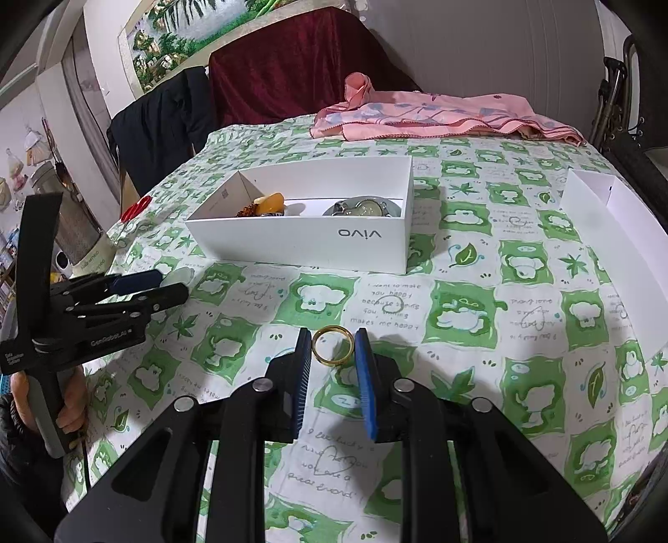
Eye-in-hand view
Relative to the camera, the spot at pixel column 550, row 301 sits at a depth of 12cm.
Checking the spot at pixel column 168, row 317 against the spot at pixel column 225, row 74, the one with less depth is the spot at pixel column 168, row 317.
In the real scene, the spot at pixel column 232, row 79 and the spot at pixel column 168, row 317 are separated by 69cm, point to point.
The spot at pixel column 352, row 396 appears at a camera distance of 12cm.
The segment joining the spot at pixel column 225, row 74 and the spot at pixel column 232, row 268 has a length of 68cm.
From the lens, the spot at pixel column 232, row 268 is about 21cm away.
